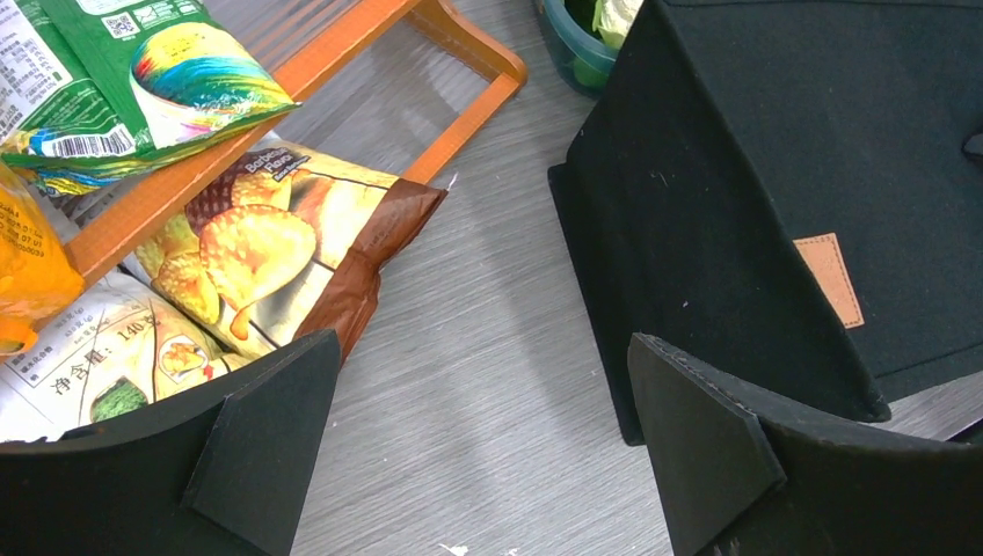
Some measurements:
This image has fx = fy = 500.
Q: Camera directions only: what left/right, up/down and forward/back move takes the tan label at <821, 254> to the green packet at <131, 81>?
A: 13.5 inches right / 3.1 inches up / 1.1 inches back
B: 13.5 inches left / 3.1 inches up / 1.1 inches back
C: 13.5 inches right / 3.1 inches down / 1.1 inches back
D: 13.5 inches left / 3.1 inches down / 1.1 inches back
A: B
Q: Which way — left or right — should the gripper slide to avoid the brown crisp pack?
A: left
B: right
A: B
Q: is the green packet down or up from the brown crisp pack in the frame
A: down
B: up
A: B
